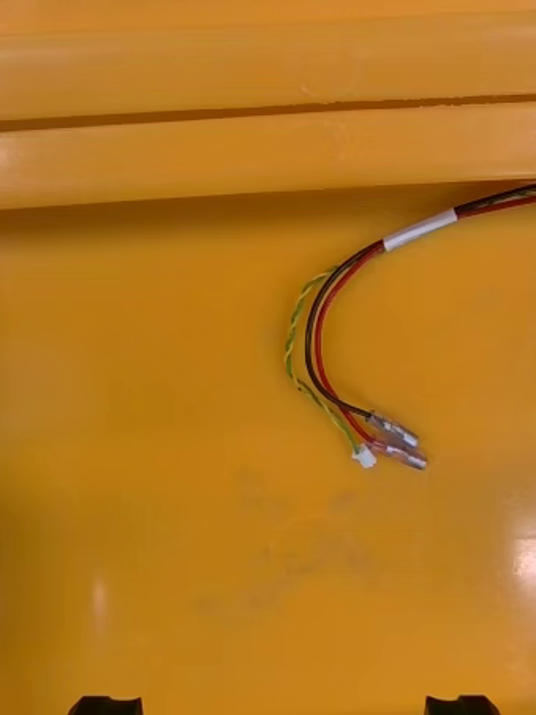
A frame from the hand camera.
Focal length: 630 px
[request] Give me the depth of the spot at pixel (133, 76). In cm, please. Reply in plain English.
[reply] The spot at pixel (133, 76) sits 13.2 cm from the camera.
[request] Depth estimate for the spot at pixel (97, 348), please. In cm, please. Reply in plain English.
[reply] From where the picture was taken, the spot at pixel (97, 348) is about 21.5 cm away.
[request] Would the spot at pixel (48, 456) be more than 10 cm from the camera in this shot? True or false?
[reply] True.
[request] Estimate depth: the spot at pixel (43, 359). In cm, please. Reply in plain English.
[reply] Measured from the camera, the spot at pixel (43, 359) is 21.6 cm away.
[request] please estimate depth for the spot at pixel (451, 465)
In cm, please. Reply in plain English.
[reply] From the lens, the spot at pixel (451, 465) is about 23.0 cm away.
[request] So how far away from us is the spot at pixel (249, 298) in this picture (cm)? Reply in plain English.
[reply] The picture puts the spot at pixel (249, 298) at a depth of 21.0 cm.
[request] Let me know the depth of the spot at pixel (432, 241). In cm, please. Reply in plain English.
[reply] As far as I can tell, the spot at pixel (432, 241) is 20.5 cm from the camera.
